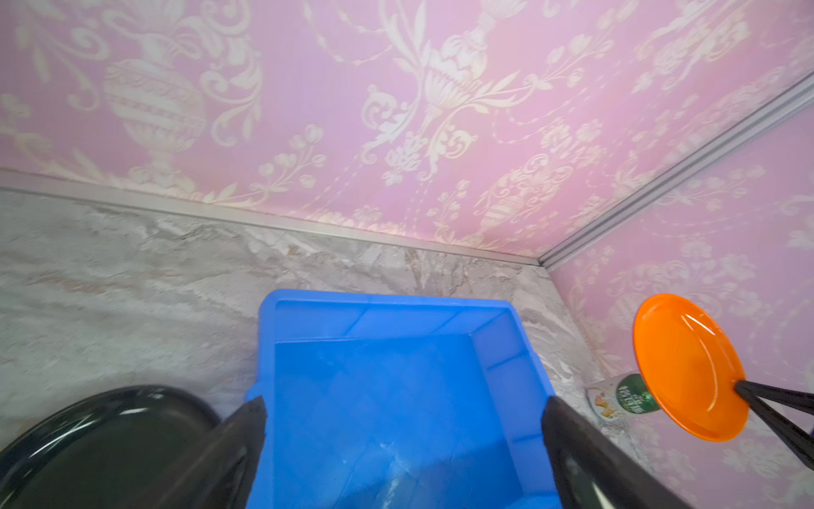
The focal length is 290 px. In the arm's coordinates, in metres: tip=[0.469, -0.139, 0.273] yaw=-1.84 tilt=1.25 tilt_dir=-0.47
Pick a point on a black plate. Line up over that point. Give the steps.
Black plate: at (86, 460)
Where the gripper would land: (278, 474)
Gap right in the picture ≈ -0.123 m
Gap up in the picture ≈ 0.012 m
Picture right, in the arm's axes = (cos(yaw), sin(yaw)) = (cos(-1.84), sin(-1.84)) = (-0.266, -0.964)
Picture up, in the arm's axes = (-sin(yaw), cos(yaw)) = (0.964, -0.266)
Move = gap right × picture right + gap up × picture up = -0.123 × (-0.266, -0.964) + 0.012 × (0.964, -0.266) = (0.044, 0.115) m
New position = tip + move = (0.469, -0.139) + (0.044, 0.115) = (0.513, -0.024) m
Distance to move = √(0.044² + 0.115²) = 0.123 m
Lined up before moving (within 0.02 m)? 0.123 ≥ 0.02, so no
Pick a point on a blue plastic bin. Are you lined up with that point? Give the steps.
Blue plastic bin: at (405, 389)
Where the gripper would land: (278, 474)
Gap right in the picture ≈ 0.157 m
Gap up in the picture ≈ 0.098 m
Picture right, in the arm's axes = (cos(yaw), sin(yaw)) = (cos(-1.84), sin(-1.84)) = (-0.266, -0.964)
Picture up, in the arm's axes = (-sin(yaw), cos(yaw)) = (0.964, -0.266)
Move = gap right × picture right + gap up × picture up = 0.157 × (-0.266, -0.964) + 0.098 × (0.964, -0.266) = (0.053, -0.177) m
New position = tip + move = (0.469, -0.139) + (0.053, -0.177) = (0.522, -0.316) m
Distance to move = √(0.053² + (-0.177)²) = 0.185 m
Lined up (within 0.02 m)? 0.185 ≥ 0.02, so no
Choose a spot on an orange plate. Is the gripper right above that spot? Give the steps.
Orange plate: at (691, 368)
Where the gripper would land: (278, 474)
Gap right in the picture ≈ 0.412 m
Gap up in the picture ≈ 0.097 m
Picture right, in the arm's axes = (cos(yaw), sin(yaw)) = (cos(-1.84), sin(-1.84)) = (-0.266, -0.964)
Picture up, in the arm's axes = (-sin(yaw), cos(yaw)) = (0.964, -0.266)
Move = gap right × picture right + gap up × picture up = 0.412 × (-0.266, -0.964) + 0.097 × (0.964, -0.266) = (-0.016, -0.423) m
New position = tip + move = (0.469, -0.139) + (-0.016, -0.423) = (0.453, -0.562) m
Distance to move = √((-0.016)² + (-0.423)²) = 0.423 m
Lined up (within 0.02 m)? 0.423 ≥ 0.02, so no
